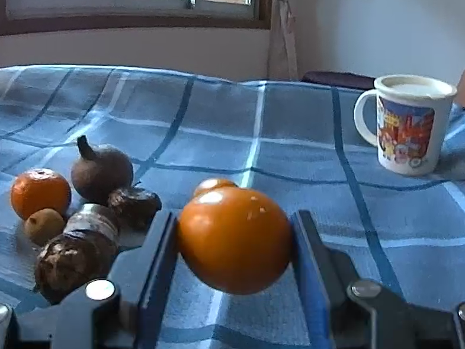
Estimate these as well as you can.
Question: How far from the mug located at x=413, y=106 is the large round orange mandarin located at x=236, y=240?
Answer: 30.9 centimetres

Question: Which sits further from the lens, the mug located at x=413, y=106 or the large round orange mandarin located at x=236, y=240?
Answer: the mug

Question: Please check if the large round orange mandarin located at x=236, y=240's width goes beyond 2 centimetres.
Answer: yep

